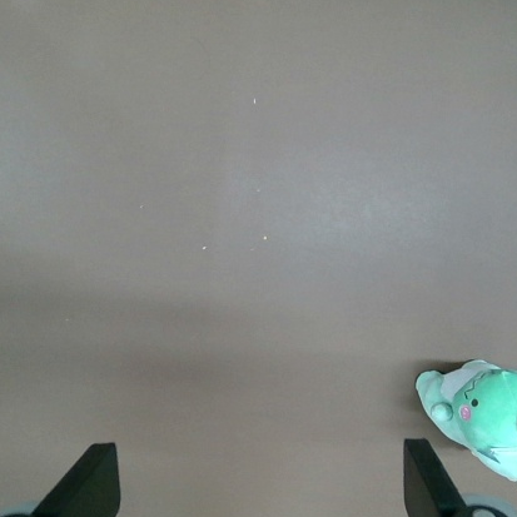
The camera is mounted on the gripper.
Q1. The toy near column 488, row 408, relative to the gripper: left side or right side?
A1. right

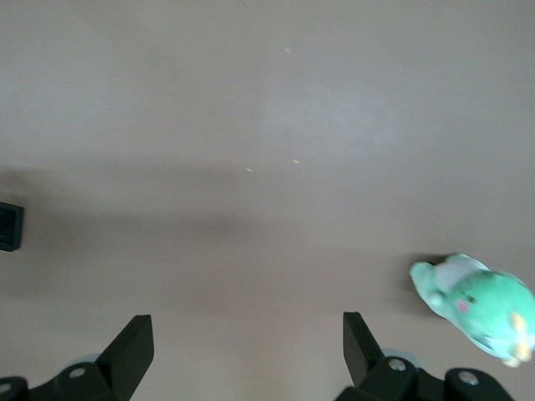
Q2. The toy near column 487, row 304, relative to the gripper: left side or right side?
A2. right

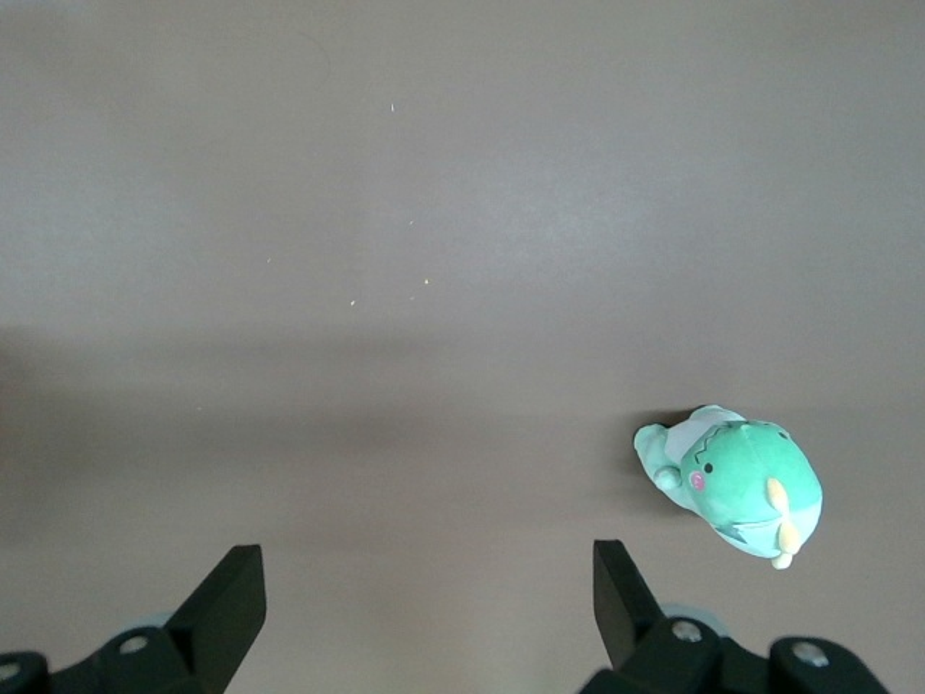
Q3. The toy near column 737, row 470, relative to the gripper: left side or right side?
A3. right

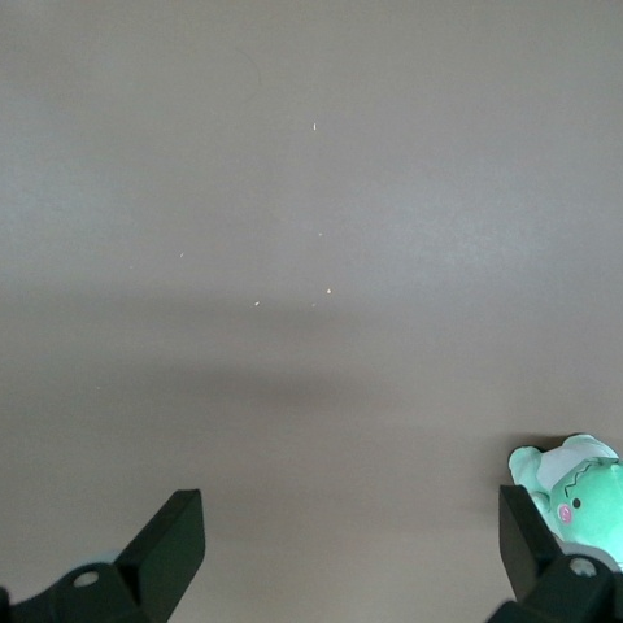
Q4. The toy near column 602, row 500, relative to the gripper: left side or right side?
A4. right

